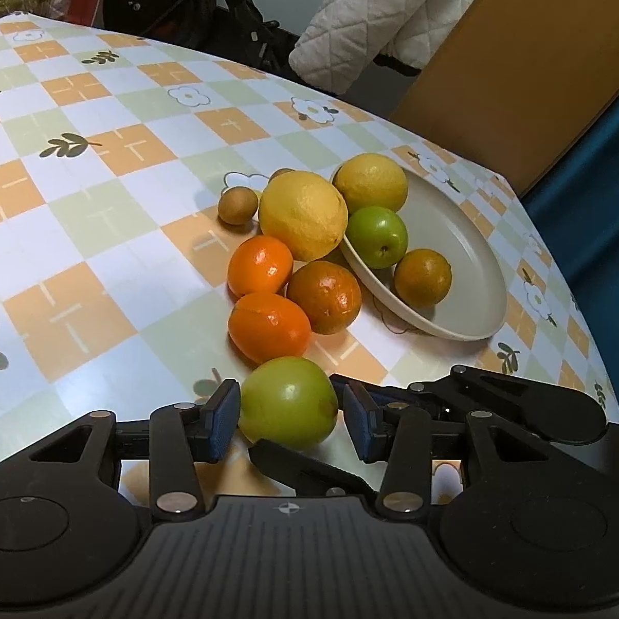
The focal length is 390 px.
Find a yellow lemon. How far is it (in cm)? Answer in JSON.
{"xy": [303, 211], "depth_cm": 22.4}
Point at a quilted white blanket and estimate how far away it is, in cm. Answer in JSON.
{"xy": [397, 2], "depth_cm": 59.7}
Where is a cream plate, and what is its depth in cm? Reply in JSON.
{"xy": [471, 311], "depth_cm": 31.2}
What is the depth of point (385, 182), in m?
0.282
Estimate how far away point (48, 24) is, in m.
0.329
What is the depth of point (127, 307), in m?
0.196
